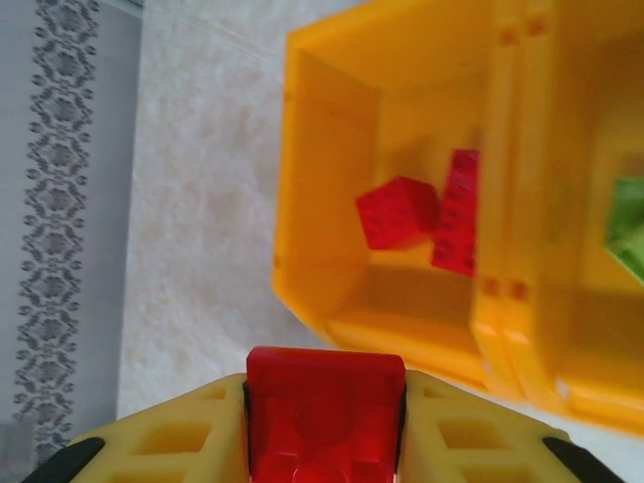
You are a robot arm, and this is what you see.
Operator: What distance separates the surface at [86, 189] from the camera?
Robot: ~55.2 cm.
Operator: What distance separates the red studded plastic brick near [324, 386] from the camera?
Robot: ~7.7 cm.
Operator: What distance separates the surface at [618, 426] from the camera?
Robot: ~14.9 cm.
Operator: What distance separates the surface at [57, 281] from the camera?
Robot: ~53.9 cm.
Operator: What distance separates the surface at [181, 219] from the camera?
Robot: ~44.1 cm.
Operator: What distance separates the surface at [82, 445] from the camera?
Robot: ~6.1 cm.
